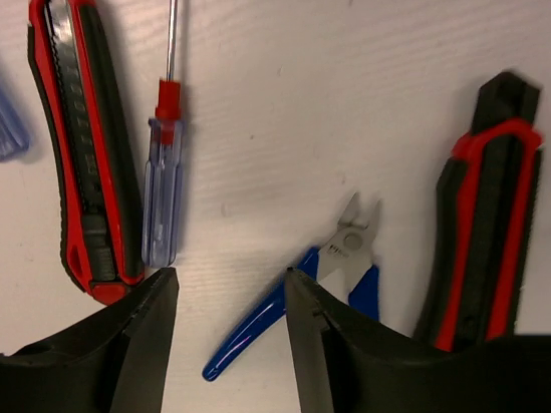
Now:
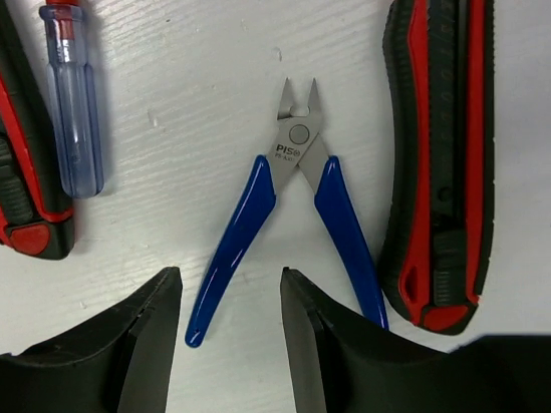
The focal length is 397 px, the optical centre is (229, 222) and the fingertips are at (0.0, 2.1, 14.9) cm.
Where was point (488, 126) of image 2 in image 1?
[518, 276]
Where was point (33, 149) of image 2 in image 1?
[124, 226]
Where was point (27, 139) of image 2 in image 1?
[121, 218]
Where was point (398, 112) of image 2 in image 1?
[440, 247]
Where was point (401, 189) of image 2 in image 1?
[431, 309]
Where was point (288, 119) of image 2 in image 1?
[346, 227]
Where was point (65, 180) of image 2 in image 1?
[145, 252]
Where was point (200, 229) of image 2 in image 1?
[247, 302]
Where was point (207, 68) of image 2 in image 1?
[278, 180]
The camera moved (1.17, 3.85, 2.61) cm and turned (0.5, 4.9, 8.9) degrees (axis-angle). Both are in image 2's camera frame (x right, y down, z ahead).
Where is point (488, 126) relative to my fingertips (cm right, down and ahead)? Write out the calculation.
Same point in image 1: (518, 276)
Lens distortion: small
With the camera's turn undone = (518, 276) rotated by (-0.5, -4.9, -8.9) degrees = (474, 236)
Parallax in y = 236 - 126 = 110 px
Pixels from centre = 236 - 222 = 14 px
Depth = (focal length * move down - pixels from centre * move ahead) / parallax = (397 * 3.85 - 14 * 2.61) / 110 = (1528.45 - 36.54) / 110 = 1491.91 / 110 = 13.6 cm
Right of the camera = (x - centre x) * depth / focal length = (488 - 229) * 13.6 / 397 = 8.9 cm
Down from the camera = (y - centre y) * depth / focal length = (126 - 222) * 13.6 / 397 = -3.3 cm
Offset = (right, down, depth) - fingertips = (8.9, -3.3, 13.6) - (0.0, 2.1, 14.9) = (8.9, -5.4, -1.3) cm
Between the fingers? no
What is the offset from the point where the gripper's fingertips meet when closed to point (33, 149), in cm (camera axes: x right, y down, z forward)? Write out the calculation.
Same point in image 1: (124, 226)
Lens distortion: small
With the camera's turn undone = (124, 226) rotated by (-0.5, -4.9, -8.9) degrees = (89, 249)
Parallax in y = 249 - 149 = 100 px
Pixels from centre = 249 - 222 = 27 px
Depth = (focal length * move down - pixels from centre * move ahead) / parallax = (397 * 3.85 - 27 * 2.61) / 100 = (1528.45 - 70.47) / 100 = 1457.98 / 100 = 14.6 cm
Right of the camera = (x - centre x) * depth / focal length = (33 - 229) * 14.6 / 397 = -7.2 cm
Down from the camera = (y - centre y) * depth / focal length = (149 - 222) * 14.6 / 397 = -2.7 cm
Offset = (right, down, depth) - fingertips = (-7.2, -2.7, 14.6) - (0.0, 2.1, 14.9) = (-7.2, -4.8, -0.3) cm
Between the fingers? no
